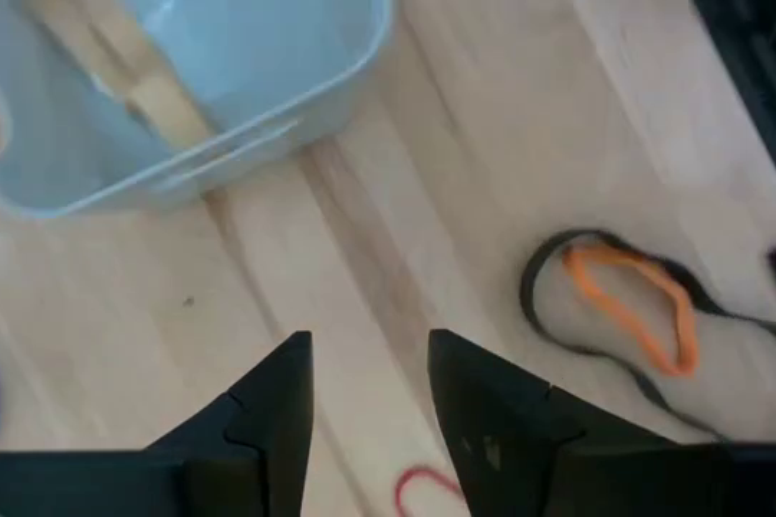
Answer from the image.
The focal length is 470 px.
What is the projected distance from the fingertips to the pale translucent plastic bin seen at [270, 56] along the approach direction? (in inches) Roughly is fine.
About 5 inches
how much sideways and how much vertical for the gripper to target the pale translucent plastic bin
(in inches) Roughly is fine.
Left: 1 inch; up: 3 inches
